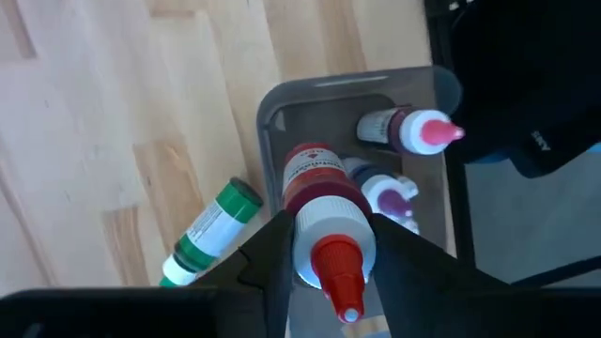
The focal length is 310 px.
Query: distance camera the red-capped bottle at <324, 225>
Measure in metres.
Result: 0.090
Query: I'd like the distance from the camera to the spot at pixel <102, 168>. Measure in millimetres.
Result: 250
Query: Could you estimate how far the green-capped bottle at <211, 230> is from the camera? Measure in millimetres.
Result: 240
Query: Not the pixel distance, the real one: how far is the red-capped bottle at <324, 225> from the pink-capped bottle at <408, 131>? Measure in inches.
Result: 4.8
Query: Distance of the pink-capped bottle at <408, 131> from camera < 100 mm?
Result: No
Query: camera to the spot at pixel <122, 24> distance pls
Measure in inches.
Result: 9.3
